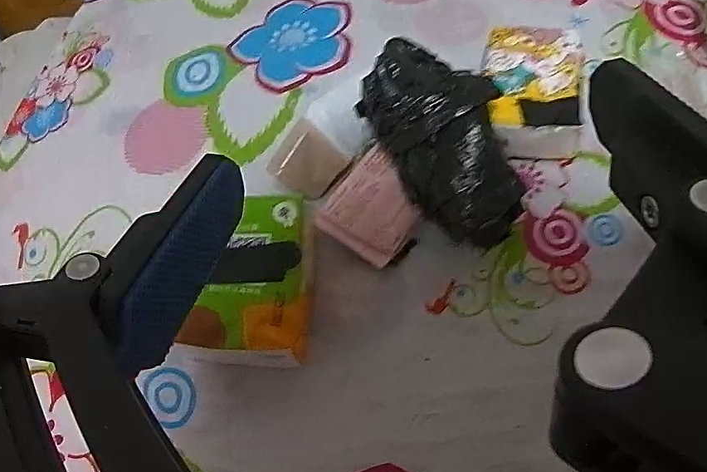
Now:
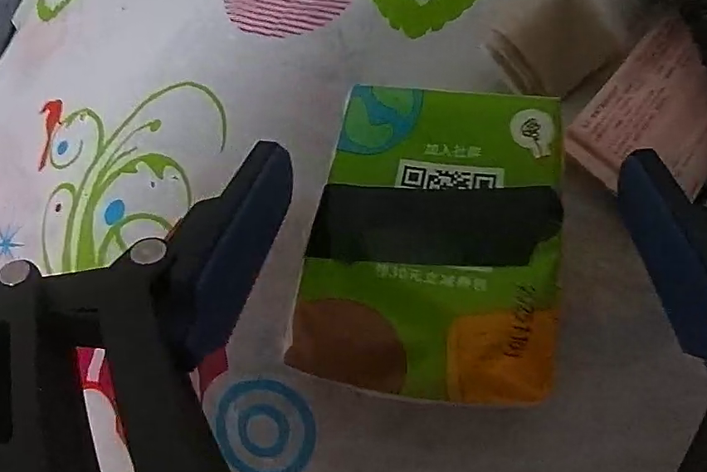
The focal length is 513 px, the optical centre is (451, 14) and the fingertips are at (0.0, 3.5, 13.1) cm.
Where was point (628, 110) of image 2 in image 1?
[354, 198]
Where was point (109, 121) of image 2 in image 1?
[61, 234]
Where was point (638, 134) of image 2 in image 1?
[359, 211]
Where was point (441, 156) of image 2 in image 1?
[240, 230]
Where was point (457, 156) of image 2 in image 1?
[247, 229]
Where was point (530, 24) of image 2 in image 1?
[288, 154]
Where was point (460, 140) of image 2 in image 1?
[248, 221]
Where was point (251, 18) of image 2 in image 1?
[142, 163]
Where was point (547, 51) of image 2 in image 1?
[301, 169]
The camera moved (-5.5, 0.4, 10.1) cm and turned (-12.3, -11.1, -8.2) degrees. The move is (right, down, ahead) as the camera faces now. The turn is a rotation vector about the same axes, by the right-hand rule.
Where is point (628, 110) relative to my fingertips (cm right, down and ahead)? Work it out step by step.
Same point in image 1: (354, 198)
Lens distortion: too large to triangulate
Depth ≈ 13.1 cm
Right of the camera ≈ 4.8 cm
Down from the camera ≈ 2.6 cm
From the fingertips = (right, down, depth) − fingertips = (4.8, 2.6, 13.1) − (0.0, 3.5, 13.1) = (4.8, -0.9, 0.0) cm
Is that point where the fingertips would close? maybe
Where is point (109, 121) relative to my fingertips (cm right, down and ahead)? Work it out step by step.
Same point in image 1: (61, 234)
Lens distortion: too large to triangulate
Depth ≈ 14.7 cm
Right of the camera ≈ -12.0 cm
Down from the camera ≈ 3.8 cm
From the fingertips = (right, down, depth) − fingertips = (-12.0, 3.8, 14.7) − (0.0, 3.5, 13.1) = (-12.0, 0.3, 1.6) cm
Is that point where the fingertips would close? no
